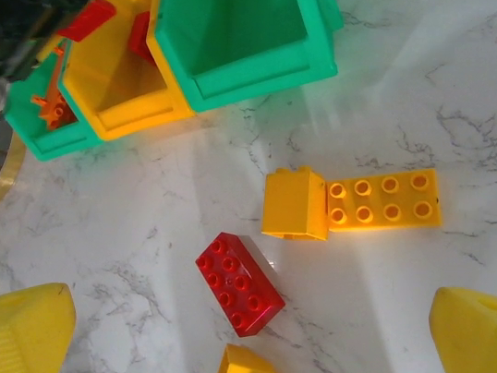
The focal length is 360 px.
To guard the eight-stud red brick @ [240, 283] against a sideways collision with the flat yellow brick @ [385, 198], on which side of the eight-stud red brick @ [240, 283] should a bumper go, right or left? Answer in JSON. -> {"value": "right"}
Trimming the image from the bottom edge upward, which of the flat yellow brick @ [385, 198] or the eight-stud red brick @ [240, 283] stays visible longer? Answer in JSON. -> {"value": "the flat yellow brick"}
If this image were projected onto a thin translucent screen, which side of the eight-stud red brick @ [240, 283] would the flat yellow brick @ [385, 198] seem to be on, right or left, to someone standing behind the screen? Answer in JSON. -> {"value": "left"}
